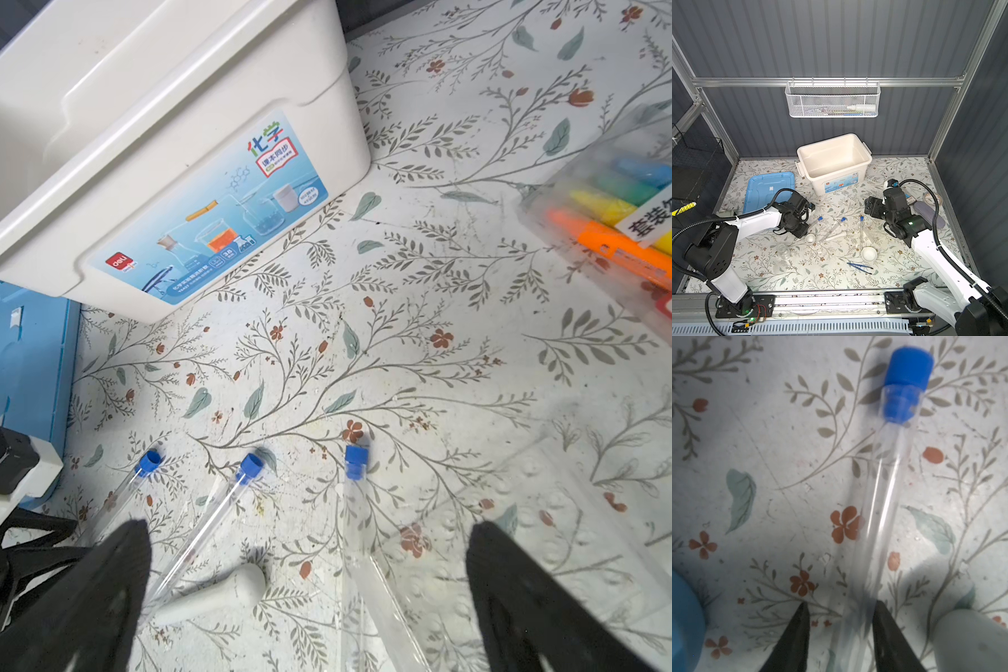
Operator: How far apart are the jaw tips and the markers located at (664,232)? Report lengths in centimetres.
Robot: 26 centimeters
